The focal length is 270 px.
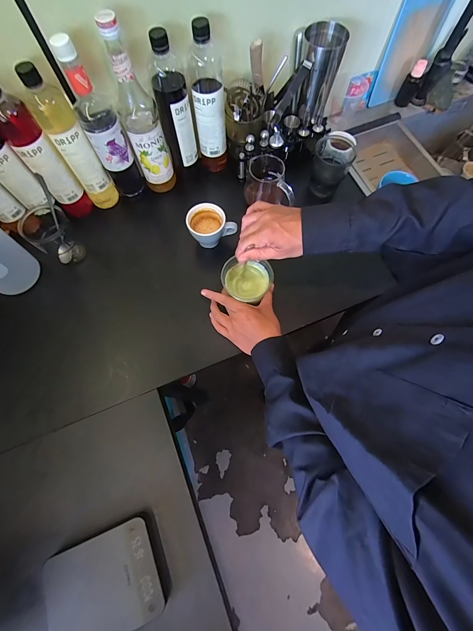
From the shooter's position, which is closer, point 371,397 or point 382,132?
point 371,397

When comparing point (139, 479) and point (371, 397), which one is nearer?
point (371, 397)

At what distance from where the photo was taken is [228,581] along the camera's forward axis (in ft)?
3.645

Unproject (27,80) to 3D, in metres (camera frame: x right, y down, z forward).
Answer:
(-0.330, -0.371, 0.427)

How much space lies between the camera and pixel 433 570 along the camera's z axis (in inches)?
6.43

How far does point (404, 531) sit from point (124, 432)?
0.447 meters

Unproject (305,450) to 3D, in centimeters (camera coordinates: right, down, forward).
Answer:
(9.1, 18.0, 36.9)

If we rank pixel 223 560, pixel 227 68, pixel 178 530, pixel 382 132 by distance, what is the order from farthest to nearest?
pixel 223 560
pixel 382 132
pixel 227 68
pixel 178 530

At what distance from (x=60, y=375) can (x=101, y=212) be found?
0.408 metres

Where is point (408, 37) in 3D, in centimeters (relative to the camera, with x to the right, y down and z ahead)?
(42.0, -68.0, 66.6)

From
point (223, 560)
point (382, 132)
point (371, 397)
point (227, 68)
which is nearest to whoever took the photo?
point (371, 397)

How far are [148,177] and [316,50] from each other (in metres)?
0.422

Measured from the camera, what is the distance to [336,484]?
30.1 centimetres

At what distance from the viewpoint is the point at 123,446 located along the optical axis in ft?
1.598

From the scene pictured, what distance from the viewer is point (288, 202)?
24.36 inches

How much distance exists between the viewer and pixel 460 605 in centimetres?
14.5

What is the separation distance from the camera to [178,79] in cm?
51.5

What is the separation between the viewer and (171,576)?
42.7 centimetres

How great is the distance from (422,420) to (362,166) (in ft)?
2.525

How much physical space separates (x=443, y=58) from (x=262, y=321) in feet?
2.666

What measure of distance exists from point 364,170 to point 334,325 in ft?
1.604

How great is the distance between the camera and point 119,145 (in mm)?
548

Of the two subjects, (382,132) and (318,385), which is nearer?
(318,385)
